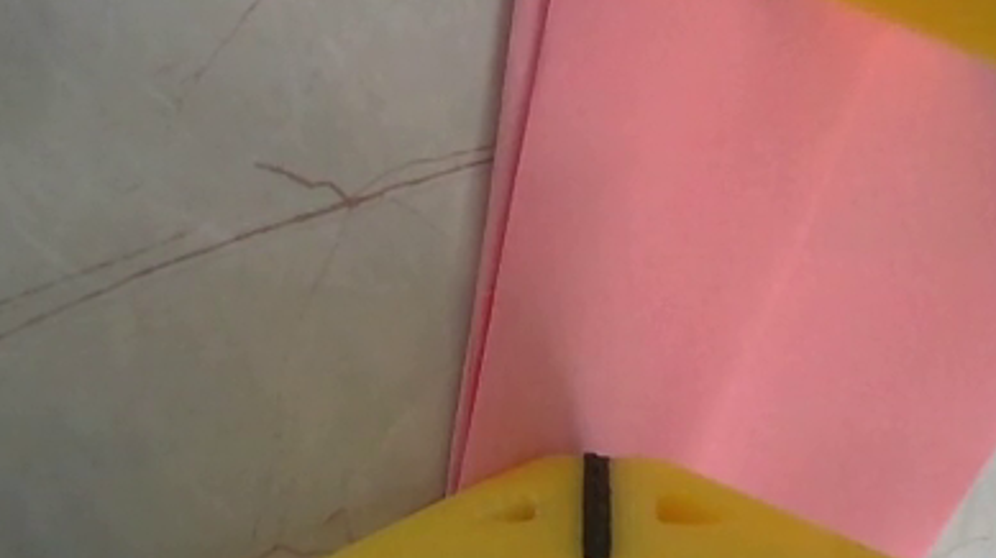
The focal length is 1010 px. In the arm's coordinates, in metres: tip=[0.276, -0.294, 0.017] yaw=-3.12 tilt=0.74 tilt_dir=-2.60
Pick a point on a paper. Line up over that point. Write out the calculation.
Paper: at (810, 183)
Spot straight below the gripper: (576, 501)
Error right in the image ~ 0.032 m
Error up in the image ~ 0.027 m
Image right, in the arm's axes = (cos(yaw), sin(yaw)) = (cos(-3.12), sin(-3.12)) = (-1.000, -0.022)
Image up, in the arm's axes = (-sin(yaw), cos(yaw)) = (0.022, -1.000)
Move = error right * image right + error up * image up = 0.032 * (-1.000, -0.022) + 0.027 * (0.022, -1.000) = (-0.031, -0.028) m
Goal = tip + move = (0.276, -0.294) + (-0.031, -0.028) = (0.245, -0.322) m
Distance to move = sqrt((-0.031)**2 + (-0.028)**2) = 0.042 m
Lined up before the move (within 0.02 m)? 0.042 >= 0.02, so no
